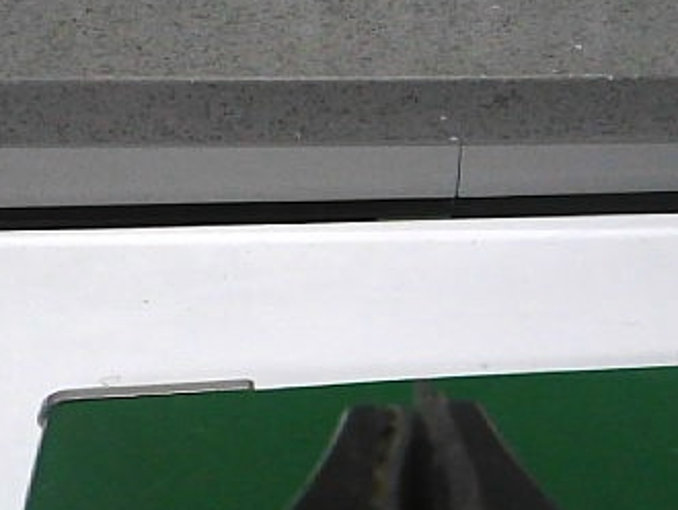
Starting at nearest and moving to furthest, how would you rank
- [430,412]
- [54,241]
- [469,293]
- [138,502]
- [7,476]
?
[430,412] < [138,502] < [7,476] < [469,293] < [54,241]

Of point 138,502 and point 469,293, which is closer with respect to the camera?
point 138,502

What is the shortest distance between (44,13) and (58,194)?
0.329 ft

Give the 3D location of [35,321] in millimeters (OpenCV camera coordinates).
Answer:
(-153, 34, 524)

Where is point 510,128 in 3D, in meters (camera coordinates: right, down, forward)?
(0.093, -0.069, 0.540)

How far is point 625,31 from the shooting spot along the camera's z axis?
0.553m

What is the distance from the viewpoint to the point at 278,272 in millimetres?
550

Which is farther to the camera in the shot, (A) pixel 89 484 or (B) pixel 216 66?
(B) pixel 216 66

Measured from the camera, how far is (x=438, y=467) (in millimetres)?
101

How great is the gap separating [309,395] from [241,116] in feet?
0.642

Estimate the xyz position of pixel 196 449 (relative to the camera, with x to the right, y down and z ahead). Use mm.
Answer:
(-52, 71, 373)

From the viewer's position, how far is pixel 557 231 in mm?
572

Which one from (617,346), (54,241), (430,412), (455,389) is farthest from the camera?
(54,241)

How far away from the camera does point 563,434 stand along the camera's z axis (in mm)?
372

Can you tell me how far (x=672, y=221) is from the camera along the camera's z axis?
1.895ft

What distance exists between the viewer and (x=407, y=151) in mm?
556

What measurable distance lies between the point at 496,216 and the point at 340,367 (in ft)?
0.499

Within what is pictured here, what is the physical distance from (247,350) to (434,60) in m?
0.181

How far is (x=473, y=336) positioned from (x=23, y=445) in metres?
0.217

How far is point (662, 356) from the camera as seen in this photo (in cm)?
49.6

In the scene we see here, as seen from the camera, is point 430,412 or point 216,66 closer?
point 430,412

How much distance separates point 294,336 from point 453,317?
8.2 centimetres

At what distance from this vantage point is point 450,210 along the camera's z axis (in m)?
0.589
